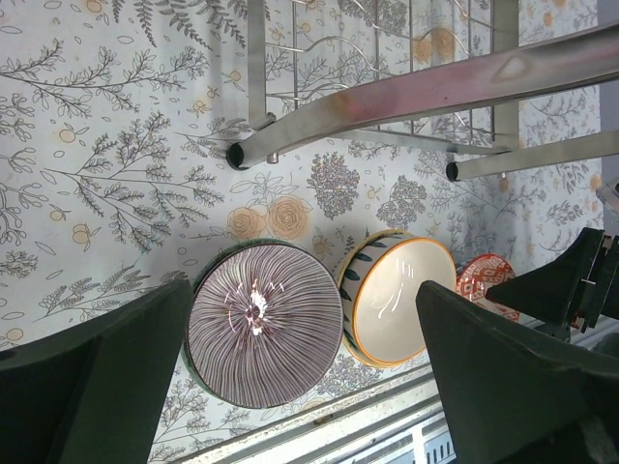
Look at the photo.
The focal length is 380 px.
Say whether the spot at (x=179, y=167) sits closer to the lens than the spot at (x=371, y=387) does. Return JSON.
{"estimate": true}

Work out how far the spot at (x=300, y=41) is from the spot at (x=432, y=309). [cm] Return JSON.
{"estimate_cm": 29.8}

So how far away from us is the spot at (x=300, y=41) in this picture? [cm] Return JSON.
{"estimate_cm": 34.0}

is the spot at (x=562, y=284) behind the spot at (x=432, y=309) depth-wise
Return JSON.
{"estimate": true}

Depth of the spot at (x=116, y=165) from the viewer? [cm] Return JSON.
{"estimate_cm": 26.9}

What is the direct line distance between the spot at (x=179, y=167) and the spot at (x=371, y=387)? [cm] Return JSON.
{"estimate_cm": 28.7}

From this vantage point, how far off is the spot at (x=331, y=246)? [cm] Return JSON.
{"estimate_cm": 36.2}

